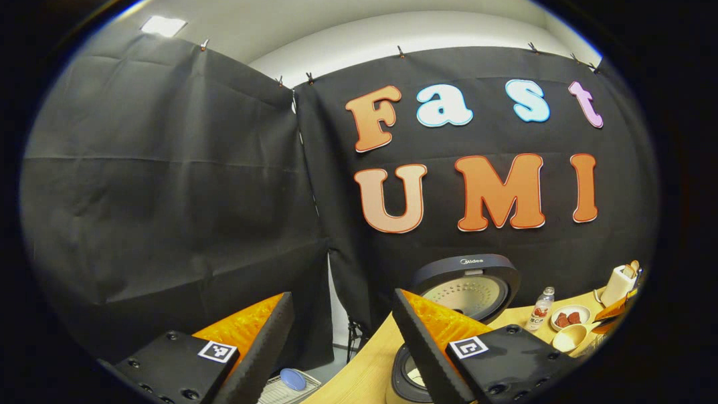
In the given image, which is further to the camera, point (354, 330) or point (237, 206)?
point (354, 330)

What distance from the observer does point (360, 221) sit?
1.059 meters

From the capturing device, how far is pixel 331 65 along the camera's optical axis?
1.143 m

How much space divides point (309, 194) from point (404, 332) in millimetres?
1048

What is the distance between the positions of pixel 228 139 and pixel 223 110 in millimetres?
138

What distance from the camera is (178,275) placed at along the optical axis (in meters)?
0.371

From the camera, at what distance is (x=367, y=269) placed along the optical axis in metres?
1.115

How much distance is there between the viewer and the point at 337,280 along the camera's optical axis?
3.681 ft

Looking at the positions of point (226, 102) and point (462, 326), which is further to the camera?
point (226, 102)

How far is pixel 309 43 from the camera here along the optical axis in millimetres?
1256

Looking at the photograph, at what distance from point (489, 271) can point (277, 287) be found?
73.5 centimetres

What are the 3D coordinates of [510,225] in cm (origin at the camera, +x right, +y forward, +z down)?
(58.3, 66.6, 9.8)

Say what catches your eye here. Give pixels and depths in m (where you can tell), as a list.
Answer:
- lid [466,287]: 0.321 m
- rice cooker [404,398]
- wooden table [342,394]

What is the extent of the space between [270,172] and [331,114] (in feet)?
1.678

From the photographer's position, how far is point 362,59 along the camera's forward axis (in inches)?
41.50

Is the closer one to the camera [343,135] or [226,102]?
[226,102]

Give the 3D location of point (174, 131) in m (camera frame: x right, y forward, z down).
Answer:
(-0.518, 0.406, -0.233)

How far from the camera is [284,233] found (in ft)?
2.794
